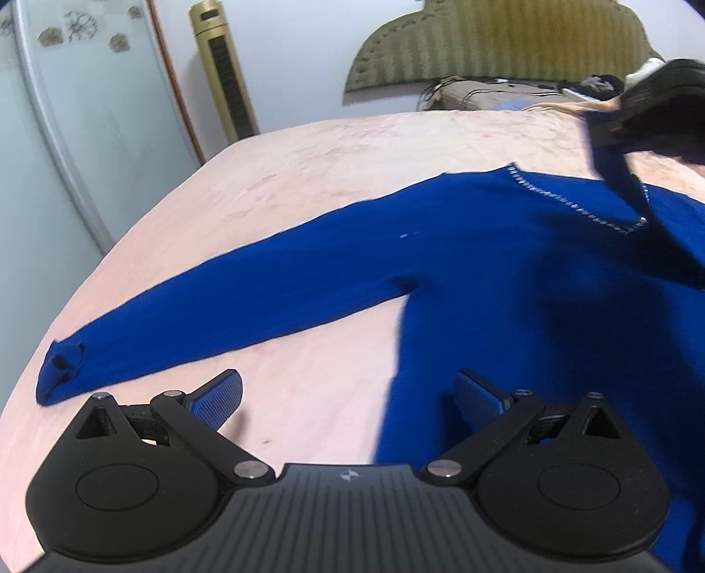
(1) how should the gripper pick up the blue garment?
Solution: pinch a fold of the fabric gently and lift slowly so it doesn't snag or stretch.
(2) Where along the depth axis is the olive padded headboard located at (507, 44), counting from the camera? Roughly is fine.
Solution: 40 inches
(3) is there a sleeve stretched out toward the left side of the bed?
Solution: yes, there is
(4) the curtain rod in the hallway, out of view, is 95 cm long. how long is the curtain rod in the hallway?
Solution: 95 cm
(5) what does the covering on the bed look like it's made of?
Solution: it looks like a soft woven fabric.
